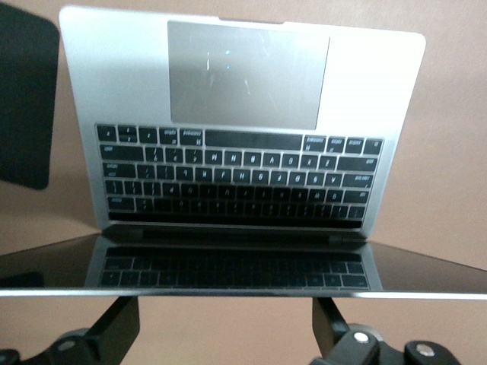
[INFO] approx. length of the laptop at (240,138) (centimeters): 30.3
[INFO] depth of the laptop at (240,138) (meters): 0.280
